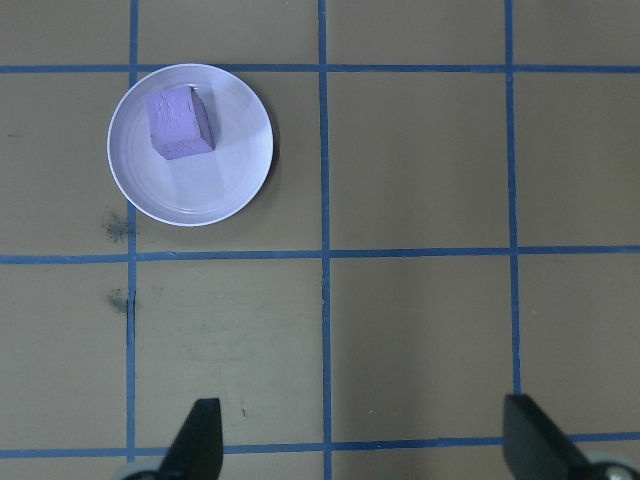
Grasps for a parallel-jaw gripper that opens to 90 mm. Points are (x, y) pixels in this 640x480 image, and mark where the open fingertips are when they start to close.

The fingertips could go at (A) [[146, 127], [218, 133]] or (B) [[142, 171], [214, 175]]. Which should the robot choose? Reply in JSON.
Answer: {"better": "A", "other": "misses"}

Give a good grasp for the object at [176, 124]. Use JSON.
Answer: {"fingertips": [[147, 131], [213, 117]]}

